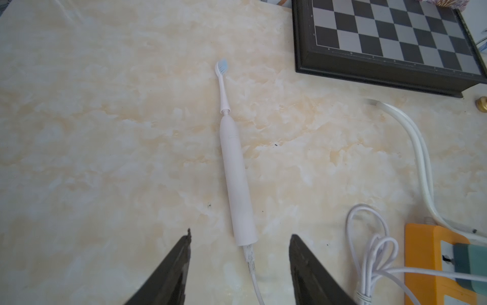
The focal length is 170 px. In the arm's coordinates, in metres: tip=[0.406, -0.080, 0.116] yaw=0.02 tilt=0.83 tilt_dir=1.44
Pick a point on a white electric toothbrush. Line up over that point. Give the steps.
White electric toothbrush: pixel (237, 185)
Going straight down, the gripper lands at: (226, 230)
Offset right in the image ~ 0.009 m
Offset up in the image ~ 0.043 m
Image right, in the arm's axes = (cos(yaw), sin(yaw)) = (cos(0.02), sin(0.02)) = (1.000, 0.020)
Image up, in the arm's axes = (-sin(yaw), cos(yaw)) = (-0.020, 1.000)
Move = offset right * image right + offset up * image up = 0.009 * (1.000, 0.020) + 0.043 * (-0.020, 1.000) = (0.008, 0.043) m
Target = tip + move = (0.406, -0.080) + (0.008, 0.043) = (0.414, -0.037) m
Distance to move = sqrt(0.008**2 + 0.043**2) = 0.044 m
Lined up before moving (within 0.02 m)? 0.044 >= 0.02, so no
